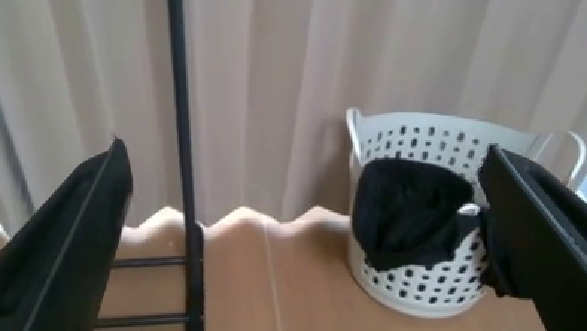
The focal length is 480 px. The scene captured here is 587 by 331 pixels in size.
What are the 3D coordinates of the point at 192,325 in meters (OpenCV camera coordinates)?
(-0.206, 0.328, 0.967)

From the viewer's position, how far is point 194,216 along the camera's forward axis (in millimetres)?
927

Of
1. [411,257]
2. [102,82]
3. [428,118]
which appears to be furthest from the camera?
[428,118]

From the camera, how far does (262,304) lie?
106.4 cm

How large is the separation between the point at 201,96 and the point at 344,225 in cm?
54.5

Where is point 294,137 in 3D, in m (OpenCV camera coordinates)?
(0.000, -0.062, 1.099)

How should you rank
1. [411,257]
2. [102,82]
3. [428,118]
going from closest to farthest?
[411,257], [102,82], [428,118]

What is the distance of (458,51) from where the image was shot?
3.460 ft

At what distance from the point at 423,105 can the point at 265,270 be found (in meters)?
0.538

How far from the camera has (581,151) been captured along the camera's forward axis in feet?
3.042

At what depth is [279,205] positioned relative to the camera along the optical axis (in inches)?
48.23

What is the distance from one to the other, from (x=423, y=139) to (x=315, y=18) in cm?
43.3

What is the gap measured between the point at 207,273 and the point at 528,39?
34.34 inches

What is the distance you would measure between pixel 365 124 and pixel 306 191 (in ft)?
0.826

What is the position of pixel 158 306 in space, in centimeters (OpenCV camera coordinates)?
(-29.4, 30.7, 102.9)

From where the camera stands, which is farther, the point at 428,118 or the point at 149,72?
the point at 428,118

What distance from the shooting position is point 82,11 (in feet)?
2.800

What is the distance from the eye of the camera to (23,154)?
3.232 feet

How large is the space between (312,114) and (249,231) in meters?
0.367

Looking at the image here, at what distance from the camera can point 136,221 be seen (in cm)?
117.7

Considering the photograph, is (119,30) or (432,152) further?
(432,152)

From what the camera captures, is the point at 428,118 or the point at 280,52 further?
the point at 428,118

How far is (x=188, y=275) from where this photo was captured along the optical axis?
1035 mm
